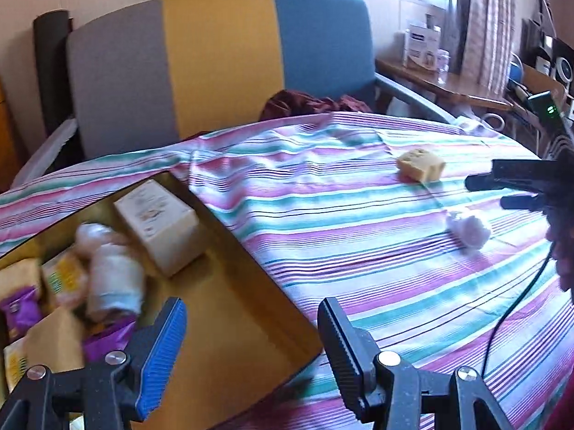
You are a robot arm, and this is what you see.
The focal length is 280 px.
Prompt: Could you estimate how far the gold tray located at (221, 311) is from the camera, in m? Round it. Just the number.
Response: 0.24

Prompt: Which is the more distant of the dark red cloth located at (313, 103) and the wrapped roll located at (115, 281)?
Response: dark red cloth

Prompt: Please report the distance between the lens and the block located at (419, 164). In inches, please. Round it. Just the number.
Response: 14

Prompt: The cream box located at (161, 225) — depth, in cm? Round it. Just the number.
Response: 24

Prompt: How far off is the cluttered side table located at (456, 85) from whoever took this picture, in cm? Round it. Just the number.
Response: 86

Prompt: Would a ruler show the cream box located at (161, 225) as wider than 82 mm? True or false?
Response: False

